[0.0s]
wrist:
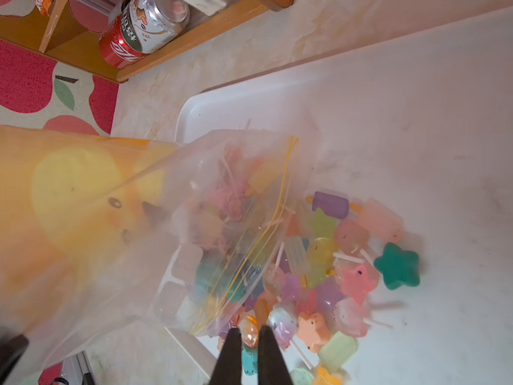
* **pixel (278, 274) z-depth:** 8.5 inches.
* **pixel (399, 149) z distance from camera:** 6.8 inches.
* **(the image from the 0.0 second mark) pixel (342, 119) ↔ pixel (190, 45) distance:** 10.2 inches.
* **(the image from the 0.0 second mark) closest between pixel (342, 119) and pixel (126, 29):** Pixel (342, 119).
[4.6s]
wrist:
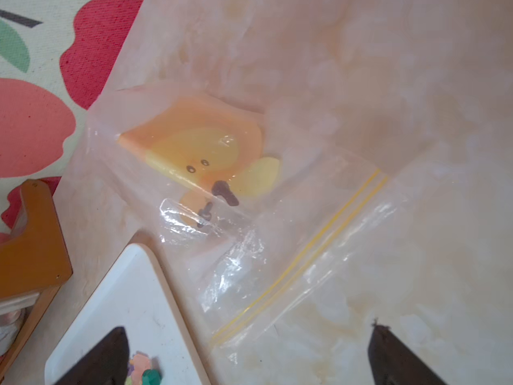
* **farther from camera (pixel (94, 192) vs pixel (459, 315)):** Pixel (94, 192).
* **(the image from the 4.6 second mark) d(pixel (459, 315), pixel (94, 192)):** 16.9 inches.
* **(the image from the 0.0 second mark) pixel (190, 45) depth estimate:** 14.2 inches.
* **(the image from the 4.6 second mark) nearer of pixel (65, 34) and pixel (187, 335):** Pixel (187, 335).
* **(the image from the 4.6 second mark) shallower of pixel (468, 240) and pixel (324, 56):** Pixel (468, 240).
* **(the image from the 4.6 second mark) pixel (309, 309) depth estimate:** 8.1 inches.
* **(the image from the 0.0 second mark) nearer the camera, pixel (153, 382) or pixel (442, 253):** Pixel (442, 253).
